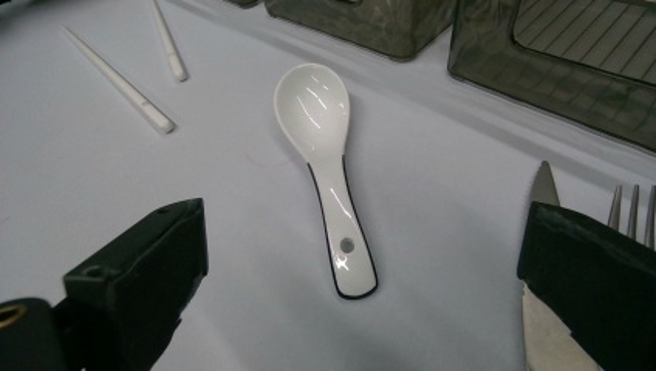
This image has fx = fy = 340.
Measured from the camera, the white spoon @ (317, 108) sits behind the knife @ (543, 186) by 5 centimeters.
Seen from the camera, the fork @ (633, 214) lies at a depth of 14 centimeters.
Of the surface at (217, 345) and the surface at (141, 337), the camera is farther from the surface at (217, 345).
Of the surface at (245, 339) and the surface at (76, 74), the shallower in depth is the surface at (245, 339).
